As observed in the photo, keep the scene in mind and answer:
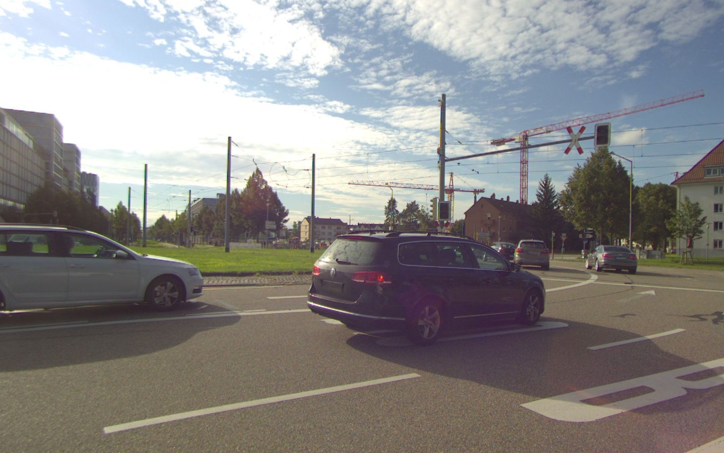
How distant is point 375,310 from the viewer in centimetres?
560

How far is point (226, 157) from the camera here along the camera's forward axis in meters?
34.4

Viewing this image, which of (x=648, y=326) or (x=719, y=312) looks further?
(x=719, y=312)

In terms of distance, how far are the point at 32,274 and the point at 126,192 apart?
64.4 m

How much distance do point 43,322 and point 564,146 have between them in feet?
69.1

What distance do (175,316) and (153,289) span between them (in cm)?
94

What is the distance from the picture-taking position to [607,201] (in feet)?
151

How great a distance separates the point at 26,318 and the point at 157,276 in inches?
78.8

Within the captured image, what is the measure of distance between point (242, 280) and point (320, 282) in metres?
7.53

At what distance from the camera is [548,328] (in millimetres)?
7283

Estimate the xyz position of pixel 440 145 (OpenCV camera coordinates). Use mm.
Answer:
(4073, -4055, 23772)

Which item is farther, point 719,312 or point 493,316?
point 719,312

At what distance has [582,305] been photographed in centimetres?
1008

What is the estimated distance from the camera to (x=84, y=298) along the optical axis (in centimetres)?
725

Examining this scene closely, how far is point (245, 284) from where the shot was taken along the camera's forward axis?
465 inches

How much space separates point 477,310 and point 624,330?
2534 mm

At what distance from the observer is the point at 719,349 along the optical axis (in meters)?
6.30

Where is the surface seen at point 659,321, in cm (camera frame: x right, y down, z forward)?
(536, 164, 819)

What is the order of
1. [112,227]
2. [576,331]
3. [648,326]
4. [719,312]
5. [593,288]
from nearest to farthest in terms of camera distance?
1. [576,331]
2. [648,326]
3. [719,312]
4. [593,288]
5. [112,227]

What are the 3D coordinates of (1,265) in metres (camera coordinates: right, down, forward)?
(-5.40, 0.56, 6.58)

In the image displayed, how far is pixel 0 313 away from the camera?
7087mm

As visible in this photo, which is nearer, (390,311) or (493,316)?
(390,311)

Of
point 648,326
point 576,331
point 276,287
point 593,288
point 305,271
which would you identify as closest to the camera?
point 305,271
